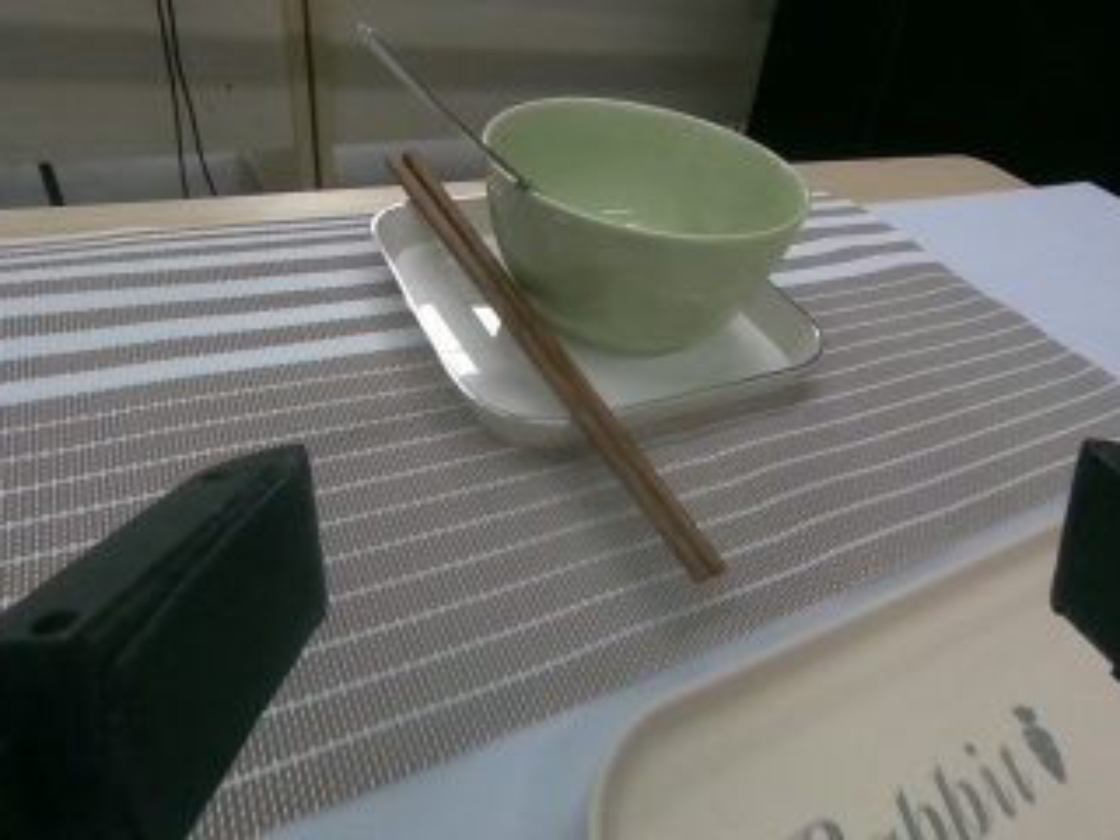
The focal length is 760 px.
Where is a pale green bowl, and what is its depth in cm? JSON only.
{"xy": [645, 236], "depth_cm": 23.2}
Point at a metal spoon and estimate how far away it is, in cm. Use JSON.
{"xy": [516, 180], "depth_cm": 24.1}
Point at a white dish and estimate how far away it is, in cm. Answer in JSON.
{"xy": [754, 358], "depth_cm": 30.8}
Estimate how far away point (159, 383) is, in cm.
24.3
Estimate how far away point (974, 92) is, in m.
1.349
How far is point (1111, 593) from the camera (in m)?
0.081
